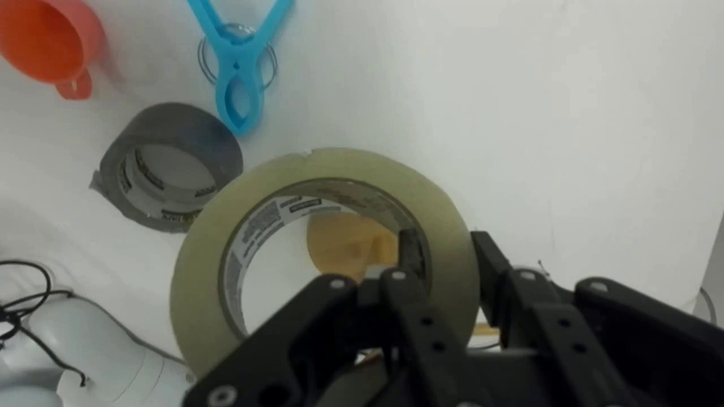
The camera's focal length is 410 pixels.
What depth would a depth sensor at the camera report for point (272, 63)?
Options: 97mm | 327mm | 601mm | 178mm
327mm
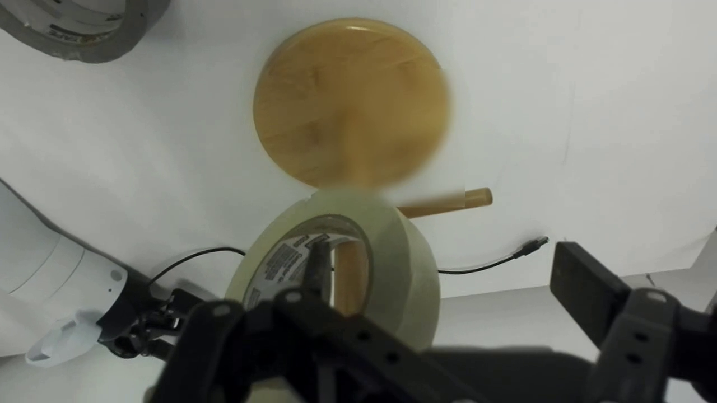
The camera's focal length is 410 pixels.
What depth would a depth sensor at the camera report for point (192, 346)?
Options: 44mm | 21mm | 202mm | 94mm
94mm
